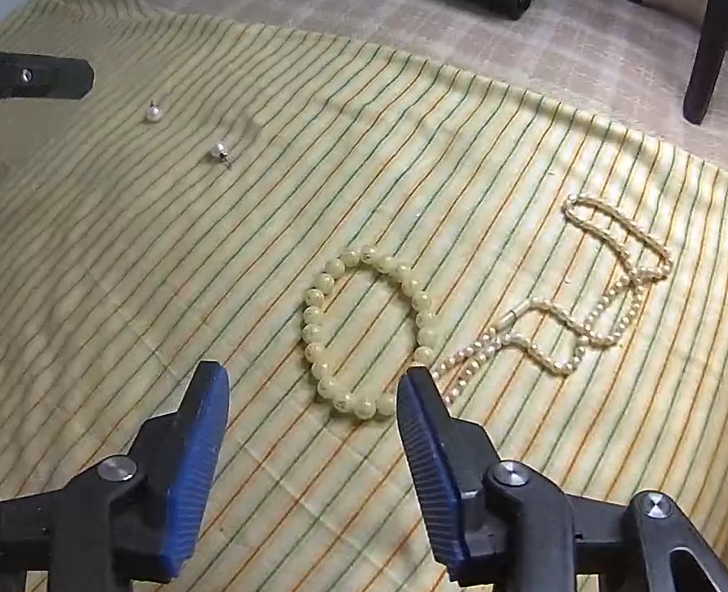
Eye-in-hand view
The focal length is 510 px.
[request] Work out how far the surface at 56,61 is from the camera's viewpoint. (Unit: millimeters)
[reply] It's 167 mm away.
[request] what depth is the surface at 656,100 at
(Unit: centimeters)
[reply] Around 24.2 cm.
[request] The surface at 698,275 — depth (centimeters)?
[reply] Looks like 19.0 cm.
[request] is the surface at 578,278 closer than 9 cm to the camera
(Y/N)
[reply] N
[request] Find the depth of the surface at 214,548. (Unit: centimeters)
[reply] I'd estimate 15.7 cm.
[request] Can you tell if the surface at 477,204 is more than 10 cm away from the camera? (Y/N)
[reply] Y
